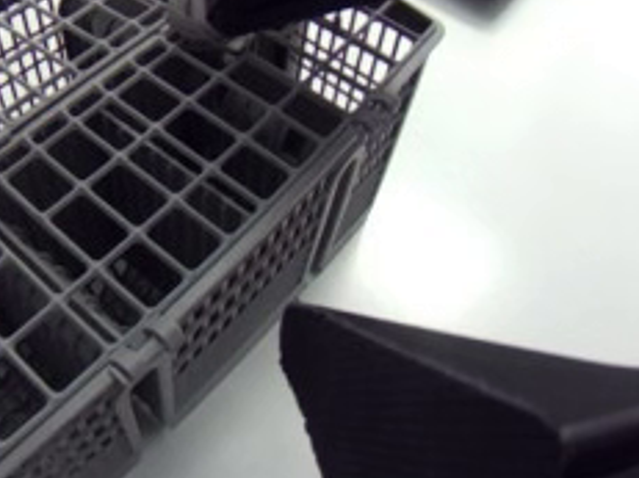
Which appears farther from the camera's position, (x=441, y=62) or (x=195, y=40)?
(x=441, y=62)

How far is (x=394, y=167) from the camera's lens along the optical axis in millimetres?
336

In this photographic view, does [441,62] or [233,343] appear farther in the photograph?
[441,62]

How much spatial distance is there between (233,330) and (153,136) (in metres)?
0.072

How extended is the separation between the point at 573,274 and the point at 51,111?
10.64 inches

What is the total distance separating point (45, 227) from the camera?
0.151 meters

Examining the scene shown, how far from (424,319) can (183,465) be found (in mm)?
126

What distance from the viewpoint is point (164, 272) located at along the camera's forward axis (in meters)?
0.158

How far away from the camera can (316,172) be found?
0.584 feet

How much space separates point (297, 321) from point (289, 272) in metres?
0.120

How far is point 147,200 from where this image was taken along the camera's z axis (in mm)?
169

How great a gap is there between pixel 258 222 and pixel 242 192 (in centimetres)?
1.5

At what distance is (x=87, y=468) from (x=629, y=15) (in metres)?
0.508

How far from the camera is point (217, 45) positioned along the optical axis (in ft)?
0.645

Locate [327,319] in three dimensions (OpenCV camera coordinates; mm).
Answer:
(2, 12, 97)

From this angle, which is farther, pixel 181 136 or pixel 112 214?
pixel 181 136

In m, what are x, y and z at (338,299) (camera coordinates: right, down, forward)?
(0.010, 0.028, 0.290)

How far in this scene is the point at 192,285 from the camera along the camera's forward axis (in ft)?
0.493

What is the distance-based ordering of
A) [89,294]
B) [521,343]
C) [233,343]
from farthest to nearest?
[521,343] > [233,343] > [89,294]

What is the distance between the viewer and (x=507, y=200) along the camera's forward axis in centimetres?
33.7

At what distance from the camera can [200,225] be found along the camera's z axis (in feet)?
0.531

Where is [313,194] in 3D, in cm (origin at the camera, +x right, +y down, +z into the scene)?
(-0.2, -1.3, 19.0)

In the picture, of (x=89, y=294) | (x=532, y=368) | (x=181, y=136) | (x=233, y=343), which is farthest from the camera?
(x=233, y=343)
